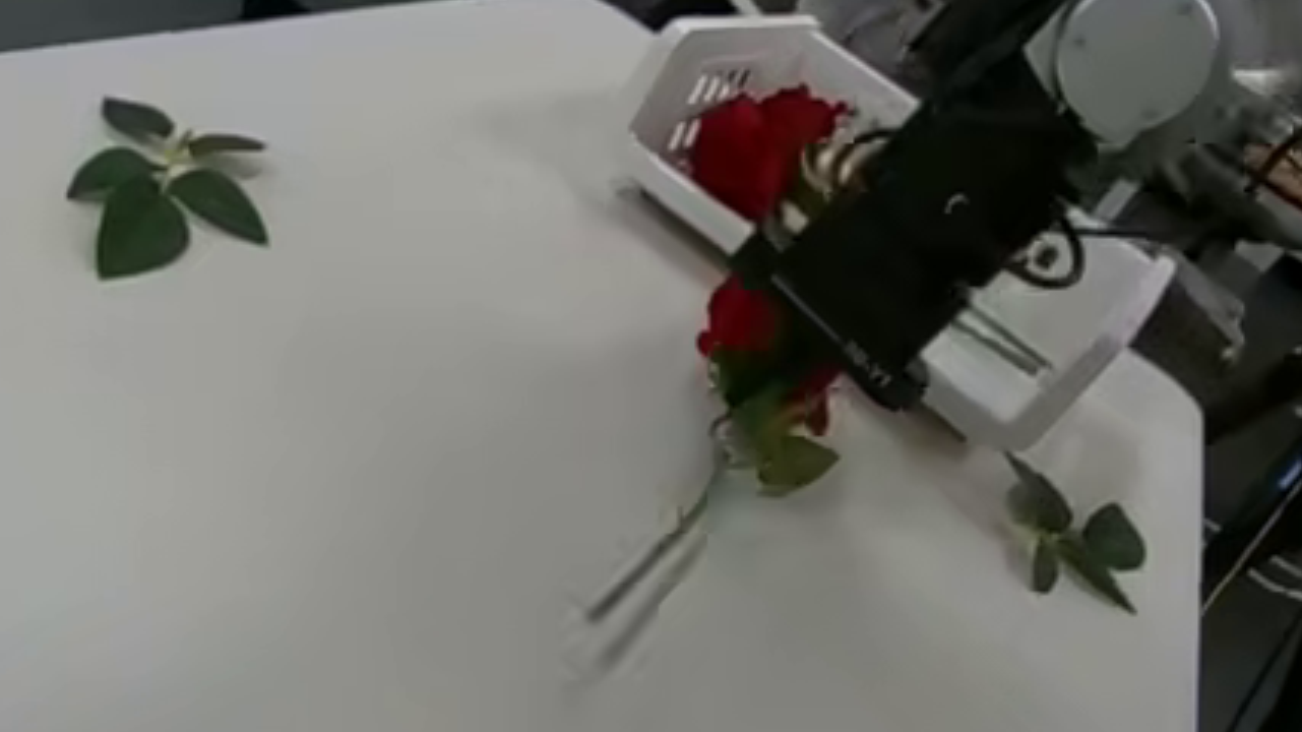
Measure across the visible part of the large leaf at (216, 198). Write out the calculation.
True size ≈ 5.0 cm
Edges: (182, 177), (268, 230)
Size in pixels = √((268 - 182)² + (230 - 177)²) = 101 px
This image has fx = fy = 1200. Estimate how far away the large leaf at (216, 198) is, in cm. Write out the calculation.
Distance from the camera = focal length × true size / size in pixels = 1200 × 5.0 / 101 = 59.4 cm
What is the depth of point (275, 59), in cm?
77.8
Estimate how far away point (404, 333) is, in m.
0.60
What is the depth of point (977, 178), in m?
0.56
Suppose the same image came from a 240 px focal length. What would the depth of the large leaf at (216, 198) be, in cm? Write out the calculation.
Distance from the camera = focal length × true size / size in pixels = 240 × 5.0 / 101 = 11.9 cm
